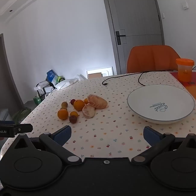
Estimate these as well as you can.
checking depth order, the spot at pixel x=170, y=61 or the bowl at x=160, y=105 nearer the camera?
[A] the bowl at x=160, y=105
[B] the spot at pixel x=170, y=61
A
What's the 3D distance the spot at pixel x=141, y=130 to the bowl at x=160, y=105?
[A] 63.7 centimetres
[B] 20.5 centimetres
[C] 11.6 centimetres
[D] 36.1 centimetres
C
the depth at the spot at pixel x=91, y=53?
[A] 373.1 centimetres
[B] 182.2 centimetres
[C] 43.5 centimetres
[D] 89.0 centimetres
B
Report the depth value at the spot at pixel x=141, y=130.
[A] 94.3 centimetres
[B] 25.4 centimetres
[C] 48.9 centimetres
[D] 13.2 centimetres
B
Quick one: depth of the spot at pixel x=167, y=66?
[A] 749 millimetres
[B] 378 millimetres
A
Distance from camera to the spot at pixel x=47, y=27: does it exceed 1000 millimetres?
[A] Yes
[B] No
A
